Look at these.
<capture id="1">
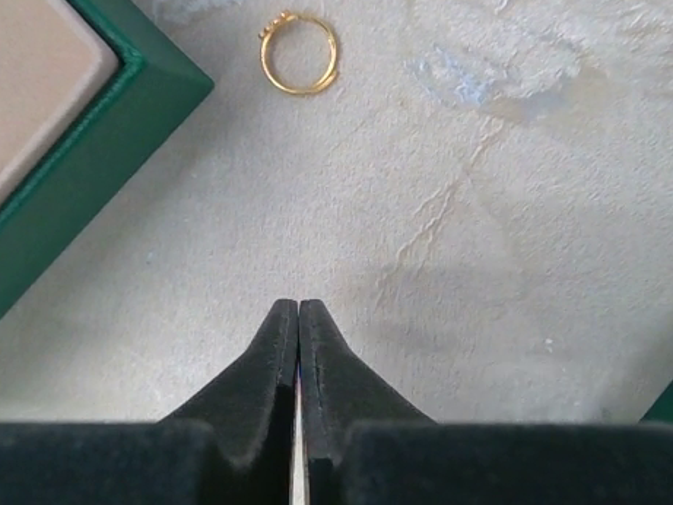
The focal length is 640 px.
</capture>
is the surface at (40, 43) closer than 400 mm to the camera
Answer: yes
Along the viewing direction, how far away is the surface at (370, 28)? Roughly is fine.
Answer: 177 mm
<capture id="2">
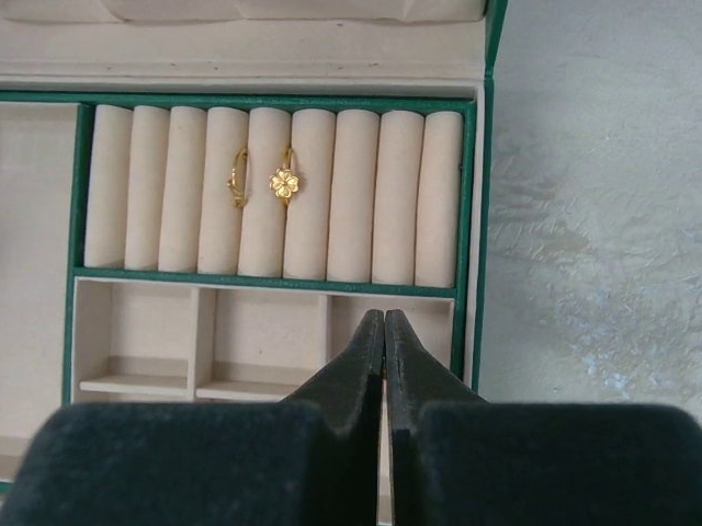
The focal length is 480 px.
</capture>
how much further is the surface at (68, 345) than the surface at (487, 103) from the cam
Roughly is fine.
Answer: 25 mm
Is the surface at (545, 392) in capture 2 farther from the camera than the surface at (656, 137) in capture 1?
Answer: yes
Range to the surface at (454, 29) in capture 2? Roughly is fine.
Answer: 163 mm
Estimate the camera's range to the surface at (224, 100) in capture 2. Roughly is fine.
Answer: 180 mm
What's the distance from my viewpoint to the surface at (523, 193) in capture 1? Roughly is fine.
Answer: 182 mm
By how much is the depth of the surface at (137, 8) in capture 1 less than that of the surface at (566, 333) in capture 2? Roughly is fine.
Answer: 32 mm
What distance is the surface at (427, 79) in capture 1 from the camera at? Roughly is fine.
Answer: 178 mm
